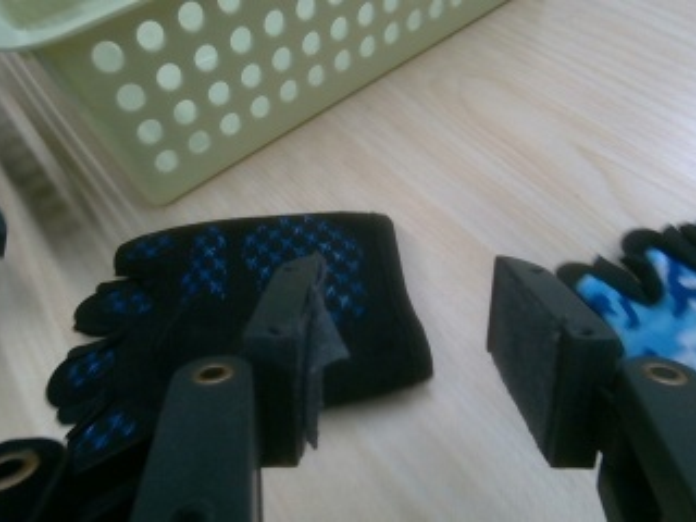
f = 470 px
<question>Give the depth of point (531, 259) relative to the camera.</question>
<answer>17.7 cm</answer>
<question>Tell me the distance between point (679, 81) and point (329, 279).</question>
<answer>20.1 cm</answer>
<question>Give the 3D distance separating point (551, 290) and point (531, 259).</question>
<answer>10.1 cm</answer>
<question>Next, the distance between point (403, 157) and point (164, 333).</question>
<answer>12.3 cm</answer>
